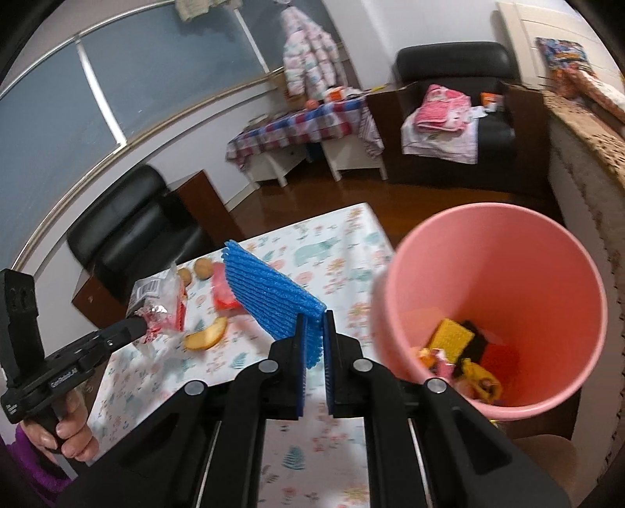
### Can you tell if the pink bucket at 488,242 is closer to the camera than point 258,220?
Yes

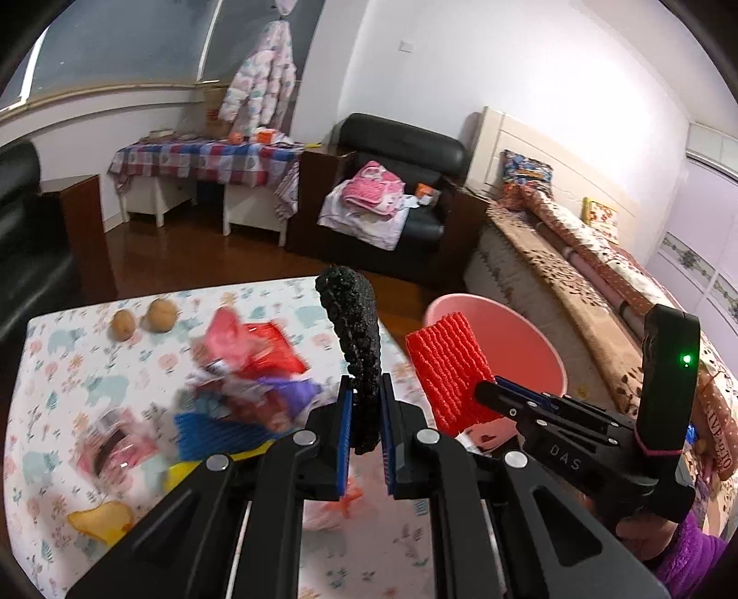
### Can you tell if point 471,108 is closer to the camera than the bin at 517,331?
No

